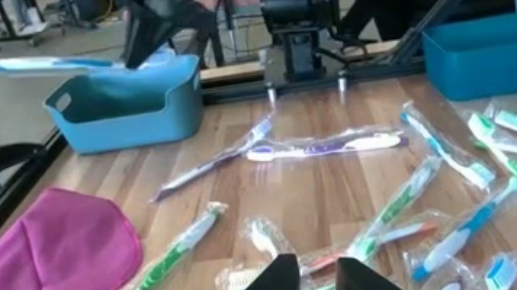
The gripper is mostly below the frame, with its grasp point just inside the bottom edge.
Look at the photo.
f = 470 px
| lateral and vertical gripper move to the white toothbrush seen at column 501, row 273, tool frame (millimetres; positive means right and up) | (154, -107) |
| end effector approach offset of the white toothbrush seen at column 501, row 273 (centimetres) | 20.8 |
